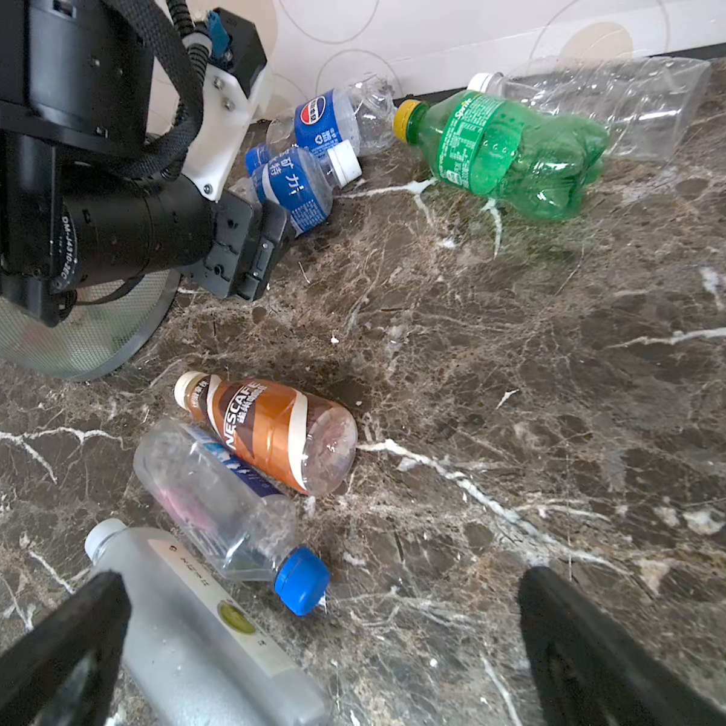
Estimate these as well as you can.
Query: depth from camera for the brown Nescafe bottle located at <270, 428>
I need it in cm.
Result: 25.5 centimeters
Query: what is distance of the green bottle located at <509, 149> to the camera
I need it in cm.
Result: 27.5 centimeters
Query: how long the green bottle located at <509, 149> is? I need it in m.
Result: 0.159 meters
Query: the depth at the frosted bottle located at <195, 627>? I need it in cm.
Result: 24.4 centimeters
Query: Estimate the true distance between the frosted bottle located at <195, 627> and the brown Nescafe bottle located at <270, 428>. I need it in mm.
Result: 120 millimeters
